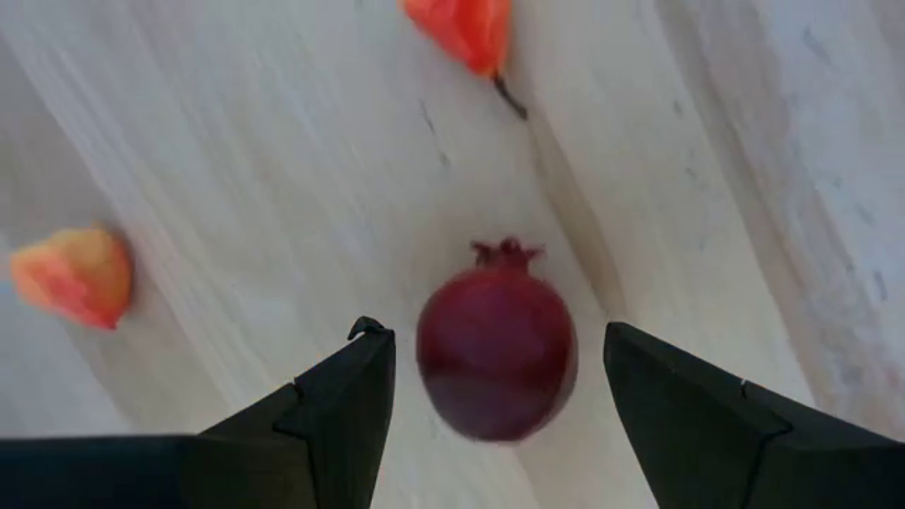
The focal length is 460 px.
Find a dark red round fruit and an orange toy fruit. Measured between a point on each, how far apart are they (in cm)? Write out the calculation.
Dark red round fruit: at (498, 365), depth ~ 10.2 cm
Orange toy fruit: at (71, 269), depth ~ 14.3 cm
Difference across the image ~ 13.2 cm
Depth difference = 14.3 - 10.2 = 4.1 cm
Distance = sqrt(difference across the image**2 + depth difference**2) = sqrt(13.2**2 + 4.1**2) = 13.8 cm
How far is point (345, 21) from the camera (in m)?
0.134
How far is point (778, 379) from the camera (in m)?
0.136
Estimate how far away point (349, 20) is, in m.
0.134
